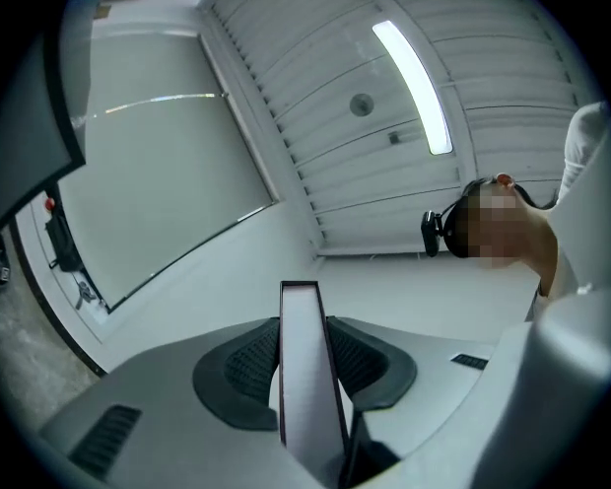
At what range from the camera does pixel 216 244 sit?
122.8cm

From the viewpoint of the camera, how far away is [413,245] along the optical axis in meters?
1.59

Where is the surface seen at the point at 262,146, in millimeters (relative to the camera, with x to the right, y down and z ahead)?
(-567, -1318, 1730)

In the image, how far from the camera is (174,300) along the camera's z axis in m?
0.92

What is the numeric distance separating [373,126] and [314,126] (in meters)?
0.69

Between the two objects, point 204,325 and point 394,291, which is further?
point 394,291

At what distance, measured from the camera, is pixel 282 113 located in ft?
5.28

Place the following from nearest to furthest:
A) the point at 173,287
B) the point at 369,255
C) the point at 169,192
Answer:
the point at 173,287, the point at 169,192, the point at 369,255

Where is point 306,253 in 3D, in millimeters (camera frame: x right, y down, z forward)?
(22, 142, 2220)

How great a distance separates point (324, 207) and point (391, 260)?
1.19 metres

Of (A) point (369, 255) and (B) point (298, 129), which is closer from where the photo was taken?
(B) point (298, 129)

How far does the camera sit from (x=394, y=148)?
1251 millimetres

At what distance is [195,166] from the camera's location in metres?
1.31

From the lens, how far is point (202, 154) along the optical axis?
1350 mm

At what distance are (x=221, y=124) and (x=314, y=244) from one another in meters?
2.19

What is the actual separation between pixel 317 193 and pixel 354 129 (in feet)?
3.14

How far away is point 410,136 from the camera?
3.613 feet
